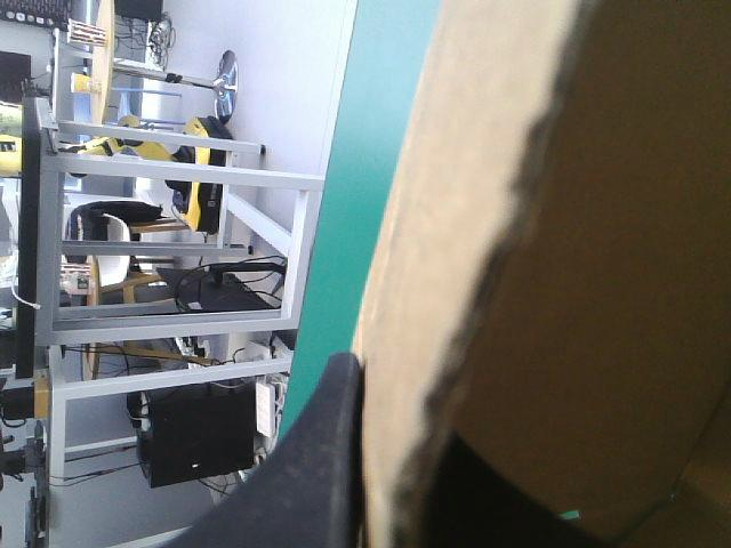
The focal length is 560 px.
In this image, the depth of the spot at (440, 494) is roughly 68 millimetres.
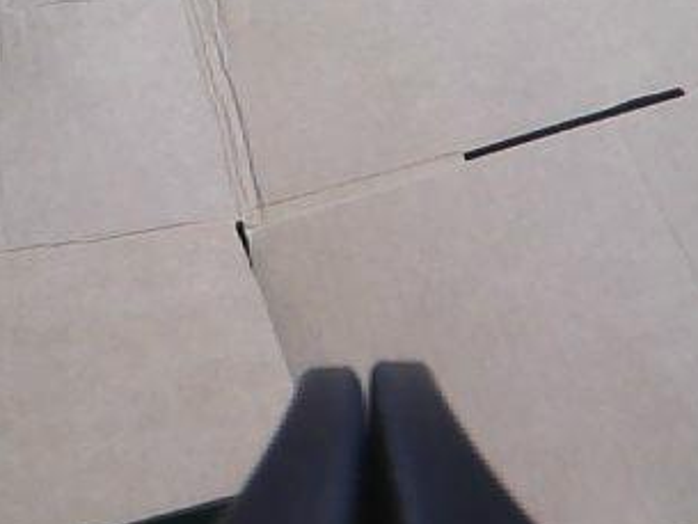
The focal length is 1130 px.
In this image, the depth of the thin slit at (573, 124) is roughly 295 millimetres.
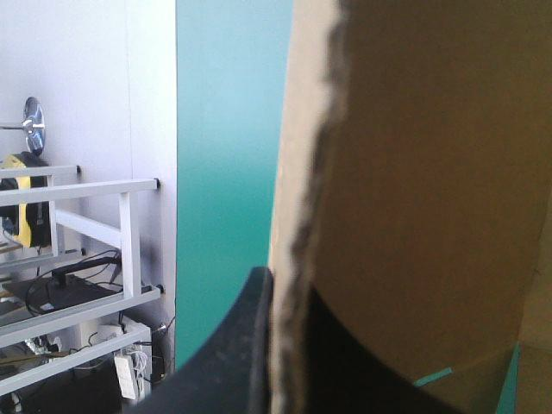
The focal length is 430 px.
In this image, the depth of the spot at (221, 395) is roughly 62 millimetres.
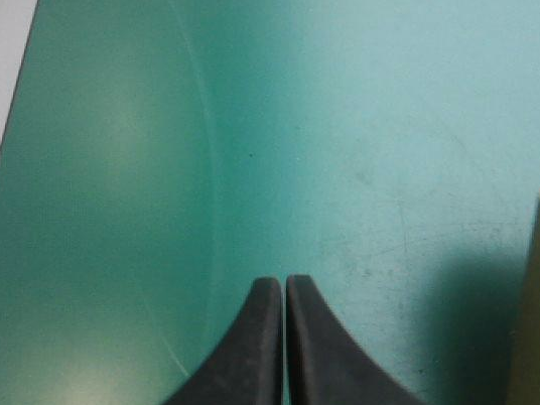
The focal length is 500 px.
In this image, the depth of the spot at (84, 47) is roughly 470 millimetres.
